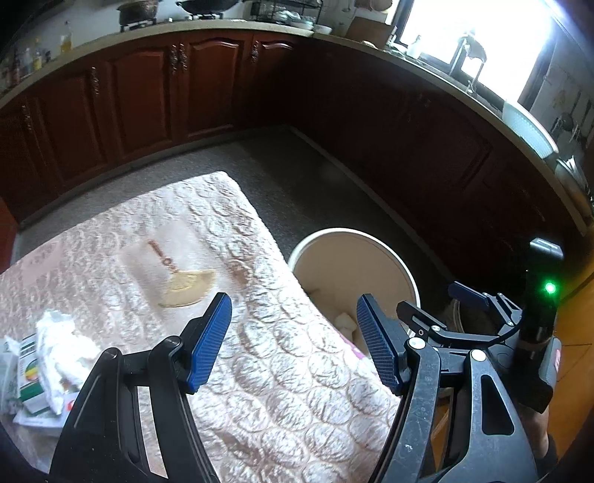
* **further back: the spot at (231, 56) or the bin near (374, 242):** spot at (231, 56)
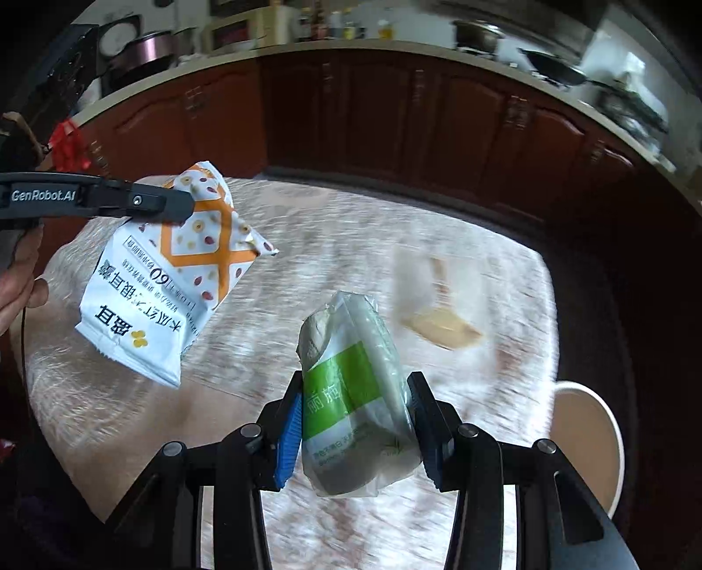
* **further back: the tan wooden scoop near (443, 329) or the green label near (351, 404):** tan wooden scoop
